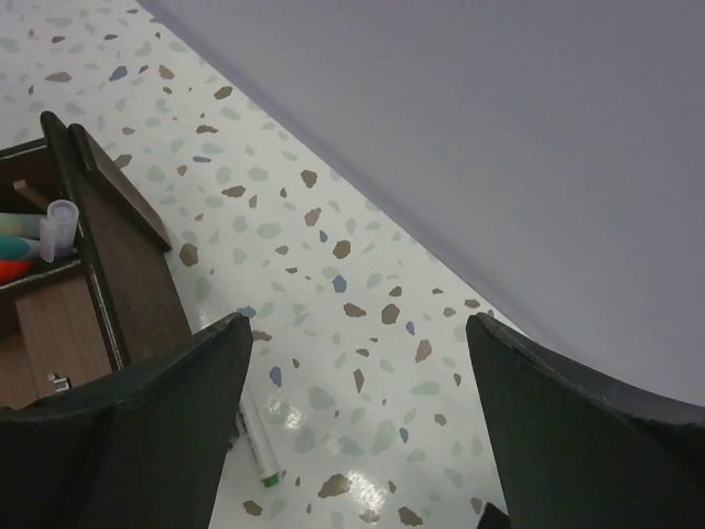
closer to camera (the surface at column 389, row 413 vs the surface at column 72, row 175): the surface at column 72, row 175
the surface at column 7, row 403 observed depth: 10.5 inches
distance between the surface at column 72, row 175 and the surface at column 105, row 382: 7.1 inches
